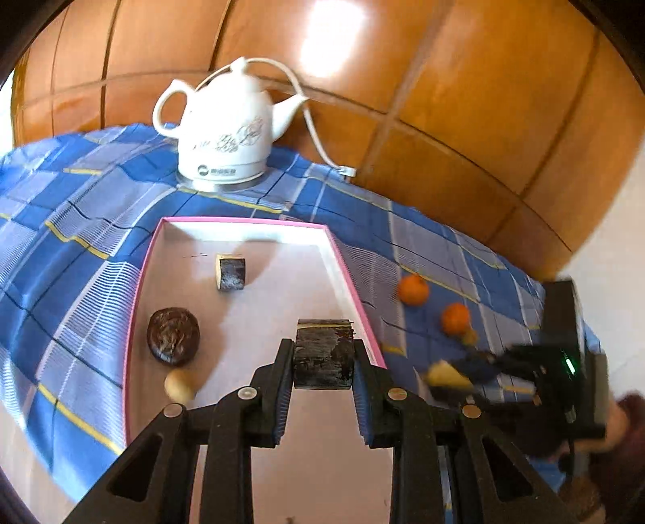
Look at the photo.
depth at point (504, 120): 13 in
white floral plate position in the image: not visible
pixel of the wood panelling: (444, 101)
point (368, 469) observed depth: 6 in
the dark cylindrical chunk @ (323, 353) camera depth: 4 in
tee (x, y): tee not visible
